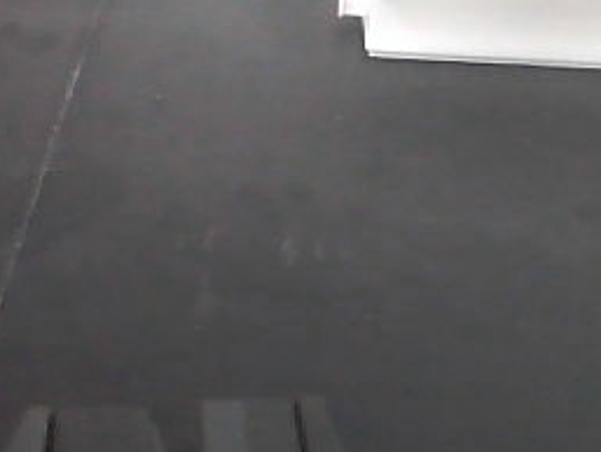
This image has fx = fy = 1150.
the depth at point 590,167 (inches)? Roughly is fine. 19
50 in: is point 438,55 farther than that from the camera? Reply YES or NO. NO
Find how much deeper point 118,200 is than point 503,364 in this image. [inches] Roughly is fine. 2
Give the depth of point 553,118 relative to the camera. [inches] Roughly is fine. 20
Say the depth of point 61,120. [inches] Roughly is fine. 19
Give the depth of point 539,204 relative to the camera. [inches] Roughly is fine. 18
